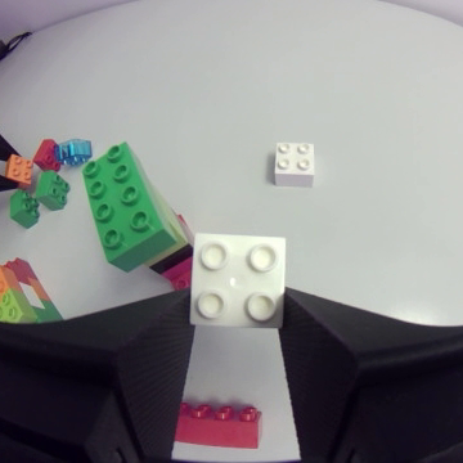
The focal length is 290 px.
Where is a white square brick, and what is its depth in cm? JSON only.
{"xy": [239, 263], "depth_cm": 9.8}
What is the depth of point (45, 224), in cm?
27.0
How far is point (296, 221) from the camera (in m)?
0.227
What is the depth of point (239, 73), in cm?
31.4
